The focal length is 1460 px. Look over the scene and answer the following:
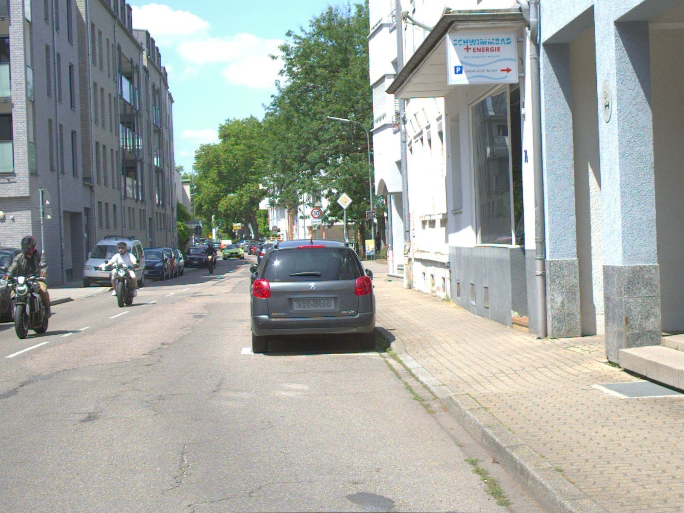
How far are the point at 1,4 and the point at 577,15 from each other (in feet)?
128

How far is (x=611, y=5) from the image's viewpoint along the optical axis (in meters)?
14.6

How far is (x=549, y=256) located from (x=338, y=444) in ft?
24.9

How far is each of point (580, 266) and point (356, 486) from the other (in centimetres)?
927

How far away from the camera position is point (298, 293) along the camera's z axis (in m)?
19.2

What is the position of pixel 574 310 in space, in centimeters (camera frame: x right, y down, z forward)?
(287, 66, 1806)

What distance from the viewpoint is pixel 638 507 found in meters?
7.75

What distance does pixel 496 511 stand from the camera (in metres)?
8.49

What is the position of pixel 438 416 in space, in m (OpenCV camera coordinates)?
(0.84, 1.39, 12.83)

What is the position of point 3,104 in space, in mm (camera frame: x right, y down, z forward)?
(-12477, -5575, 53943)

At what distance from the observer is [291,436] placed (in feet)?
38.1

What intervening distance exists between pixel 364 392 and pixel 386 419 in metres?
2.18

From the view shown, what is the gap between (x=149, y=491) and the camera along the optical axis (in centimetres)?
902

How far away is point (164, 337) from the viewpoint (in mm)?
23812

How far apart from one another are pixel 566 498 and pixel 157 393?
7.44m

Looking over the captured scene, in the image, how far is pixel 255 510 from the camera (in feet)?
27.7

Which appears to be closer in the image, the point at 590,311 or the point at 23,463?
the point at 23,463

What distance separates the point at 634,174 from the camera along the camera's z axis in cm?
1415

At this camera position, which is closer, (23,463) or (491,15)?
(23,463)

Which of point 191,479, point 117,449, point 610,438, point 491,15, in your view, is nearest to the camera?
point 191,479

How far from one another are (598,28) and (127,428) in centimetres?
729

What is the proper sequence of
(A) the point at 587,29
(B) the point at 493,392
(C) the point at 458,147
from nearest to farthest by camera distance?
(B) the point at 493,392, (A) the point at 587,29, (C) the point at 458,147

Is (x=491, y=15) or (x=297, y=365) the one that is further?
(x=491, y=15)
